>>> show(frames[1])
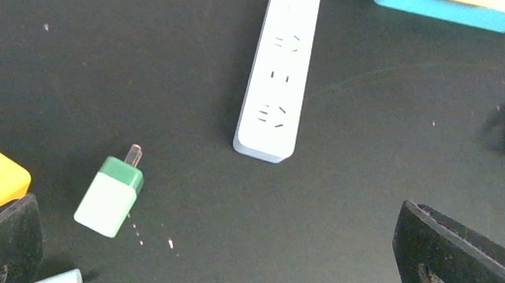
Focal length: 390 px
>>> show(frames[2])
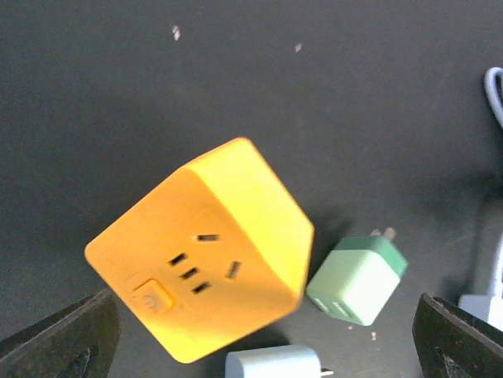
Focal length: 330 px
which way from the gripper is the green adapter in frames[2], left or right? right
